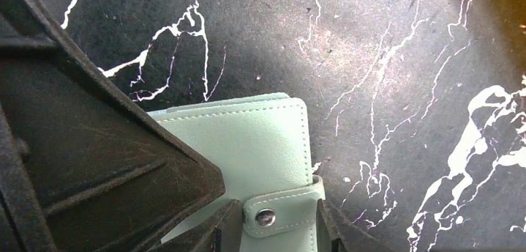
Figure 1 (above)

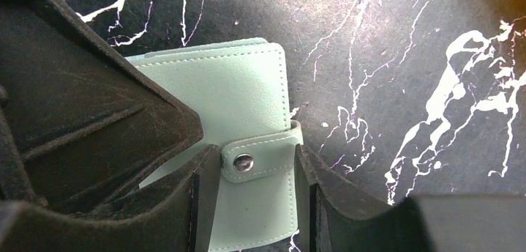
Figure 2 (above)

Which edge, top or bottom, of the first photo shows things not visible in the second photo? top
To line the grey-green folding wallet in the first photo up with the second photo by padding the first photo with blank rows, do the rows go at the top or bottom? bottom
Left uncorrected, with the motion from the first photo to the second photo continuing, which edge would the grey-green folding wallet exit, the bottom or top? top
